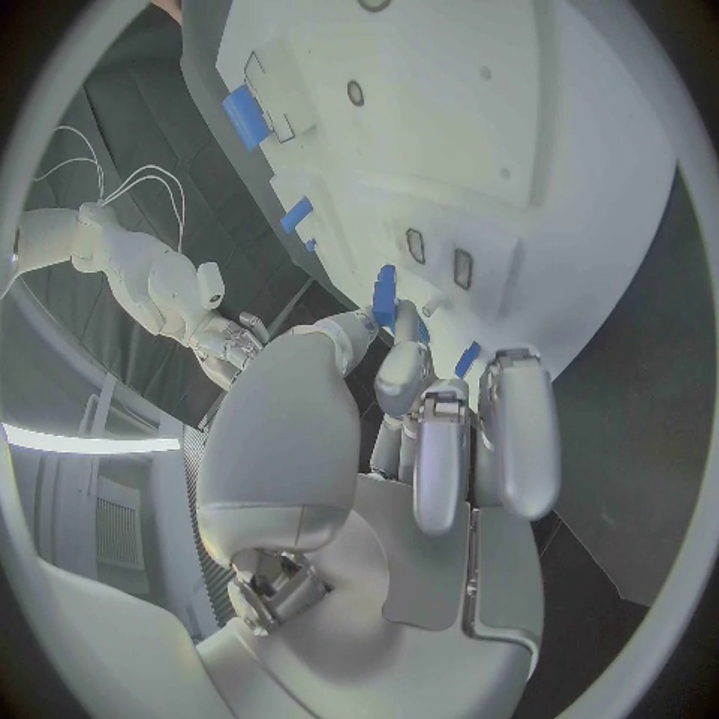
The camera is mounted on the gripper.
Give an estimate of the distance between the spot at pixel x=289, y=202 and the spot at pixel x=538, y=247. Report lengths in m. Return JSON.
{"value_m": 0.289}

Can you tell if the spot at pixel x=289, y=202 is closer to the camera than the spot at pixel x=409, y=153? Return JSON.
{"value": false}

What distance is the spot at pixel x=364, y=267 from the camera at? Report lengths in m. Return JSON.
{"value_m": 0.233}

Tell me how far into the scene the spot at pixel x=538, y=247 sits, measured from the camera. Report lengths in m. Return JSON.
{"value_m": 0.066}

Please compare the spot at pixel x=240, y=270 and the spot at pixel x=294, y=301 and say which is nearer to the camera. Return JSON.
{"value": "spot at pixel x=240, y=270"}

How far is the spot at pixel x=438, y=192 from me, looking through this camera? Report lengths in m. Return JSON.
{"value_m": 0.093}

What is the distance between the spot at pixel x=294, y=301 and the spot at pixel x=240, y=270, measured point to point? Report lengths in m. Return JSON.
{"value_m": 0.404}

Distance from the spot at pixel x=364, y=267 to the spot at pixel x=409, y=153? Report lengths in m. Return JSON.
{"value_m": 0.153}

